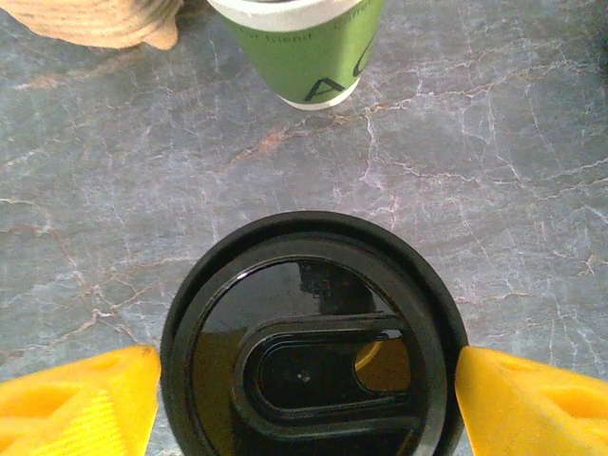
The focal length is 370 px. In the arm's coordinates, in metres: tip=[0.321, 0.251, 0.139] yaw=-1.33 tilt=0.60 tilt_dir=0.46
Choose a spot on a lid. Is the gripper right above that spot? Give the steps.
Lid: pixel (315, 337)
Going straight down, the gripper lands at: (309, 364)
Gap right in the image ≈ 0.002 m
Gap up in the image ≈ 0.007 m
Image right, in the arm's axes = (cos(yaw), sin(yaw)) = (cos(-1.33), sin(-1.33)) = (0.238, -0.971)
Image up, in the arm's axes = (-sin(yaw), cos(yaw)) = (0.971, 0.238)
Move = gap right * image right + gap up * image up = 0.002 * (0.238, -0.971) + 0.007 * (0.971, 0.238) = (0.007, 0.000) m
Target = tip + move = (0.321, 0.251) + (0.007, 0.000) = (0.328, 0.251) m
Distance to move = sqrt(0.007^2 + 0.000^2) = 0.007 m
Lined up (within 0.02 m)? 0.007 < 0.02, so yes
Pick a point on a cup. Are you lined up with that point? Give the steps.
Cup: pixel (307, 47)
Going straight down, the gripper lands at: (309, 364)
Gap right in the image ≈ -0.007 m
Gap up in the image ≈ 0.112 m
Image right, in the arm's axes = (cos(yaw), sin(yaw)) = (cos(-1.33), sin(-1.33)) = (0.238, -0.971)
Image up, in the arm's axes = (-sin(yaw), cos(yaw)) = (0.971, 0.238)
Move = gap right * image right + gap up * image up = -0.007 * (0.238, -0.971) + 0.112 * (0.971, 0.238) = (0.107, 0.033) m
Target = tip + move = (0.321, 0.251) + (0.107, 0.033) = (0.428, 0.284) m
Distance to move = sqrt(0.107^2 + 0.033^2) = 0.112 m
Lined up (within 0.02 m)? 0.112 >= 0.02, so no
